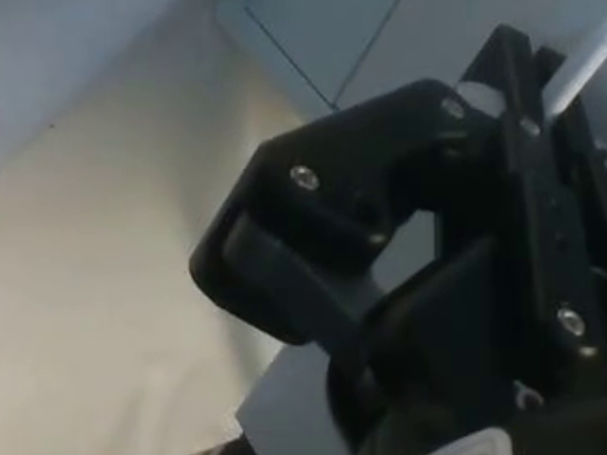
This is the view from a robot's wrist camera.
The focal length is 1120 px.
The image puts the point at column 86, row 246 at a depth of 68.7 cm.
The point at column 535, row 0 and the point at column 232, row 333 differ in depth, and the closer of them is the point at column 535, row 0.
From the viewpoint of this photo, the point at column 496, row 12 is 46.3 cm away.
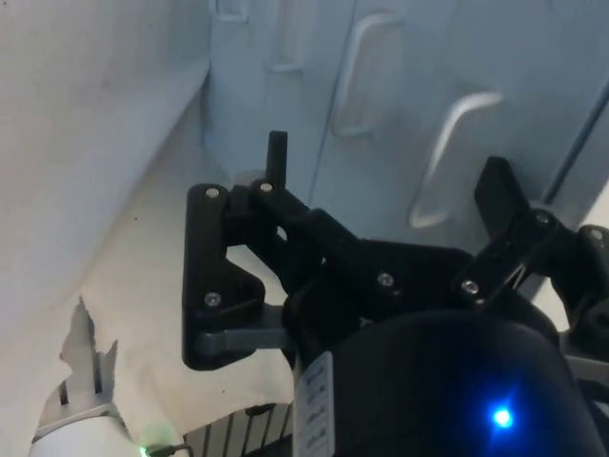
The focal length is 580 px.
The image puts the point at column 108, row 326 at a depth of 62.9 cm.
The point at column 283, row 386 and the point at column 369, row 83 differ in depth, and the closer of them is the point at column 369, row 83.
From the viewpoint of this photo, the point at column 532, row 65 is 22.3 cm away.
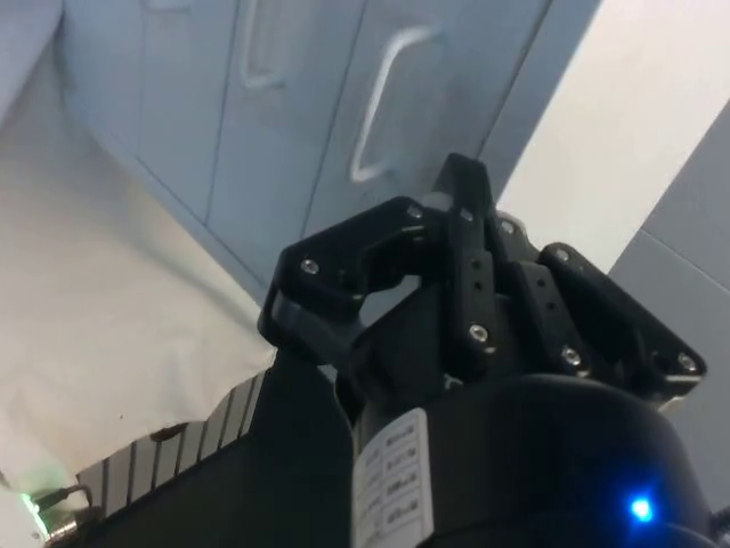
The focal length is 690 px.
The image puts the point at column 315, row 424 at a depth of 115.3 cm.
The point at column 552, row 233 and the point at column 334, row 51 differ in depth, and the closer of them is the point at column 334, row 51.
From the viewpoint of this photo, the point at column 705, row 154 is 113.8 cm away.
